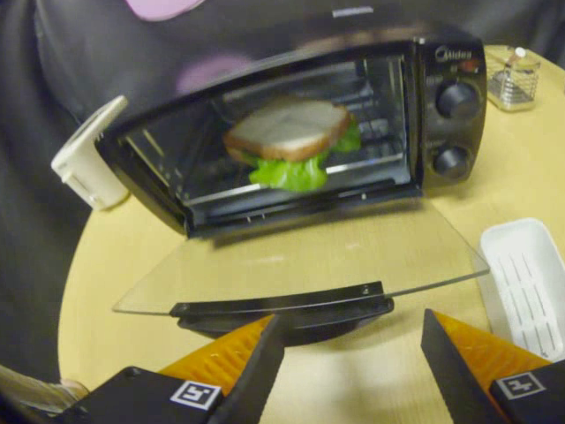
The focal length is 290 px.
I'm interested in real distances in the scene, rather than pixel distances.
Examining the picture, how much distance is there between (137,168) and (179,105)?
0.088m

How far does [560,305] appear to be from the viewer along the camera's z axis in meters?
0.142

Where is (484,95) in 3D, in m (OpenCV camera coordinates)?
(0.155, -0.110, 0.172)

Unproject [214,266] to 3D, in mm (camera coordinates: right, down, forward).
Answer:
(-82, 72, 331)

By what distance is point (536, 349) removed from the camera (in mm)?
142

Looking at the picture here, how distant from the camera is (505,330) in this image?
0.151 metres

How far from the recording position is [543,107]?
0.313 m

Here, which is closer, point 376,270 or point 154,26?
point 376,270

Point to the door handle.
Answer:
(282, 305)

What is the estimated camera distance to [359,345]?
22.2 cm

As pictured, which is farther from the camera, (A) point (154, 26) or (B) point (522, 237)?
(A) point (154, 26)

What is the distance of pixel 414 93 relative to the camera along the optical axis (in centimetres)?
18.2

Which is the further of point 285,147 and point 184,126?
point 184,126

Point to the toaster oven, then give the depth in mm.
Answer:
(451,99), 171 mm

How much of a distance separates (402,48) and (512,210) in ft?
0.757

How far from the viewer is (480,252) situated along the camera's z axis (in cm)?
19.6

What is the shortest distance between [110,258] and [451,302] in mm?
485

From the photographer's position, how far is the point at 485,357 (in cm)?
7.4

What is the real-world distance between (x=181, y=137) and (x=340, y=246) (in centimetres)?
23.1
